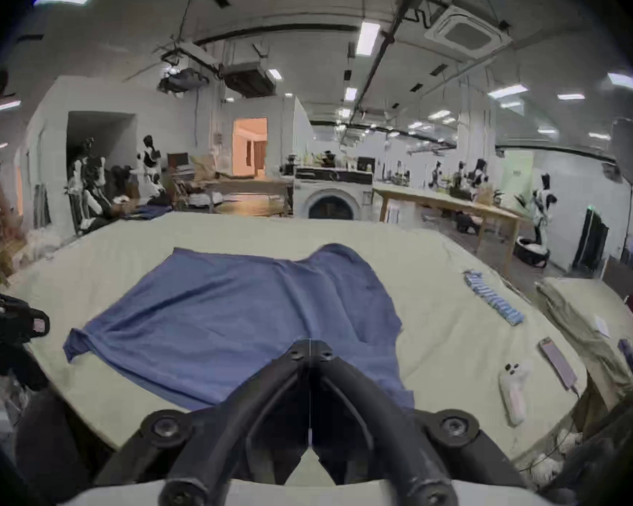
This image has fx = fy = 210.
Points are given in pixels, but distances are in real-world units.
- Measure the straight-line distance from the point at (456, 239) to the point at (332, 202).
- That's roughly 9.4 feet.
- Compute the depth difference, the point at (386, 122) minus the point at (199, 96).
- That's about 8.7 feet.
- Estimate the distance from the camera to the point at (298, 240).
- Close to 2.6 feet.
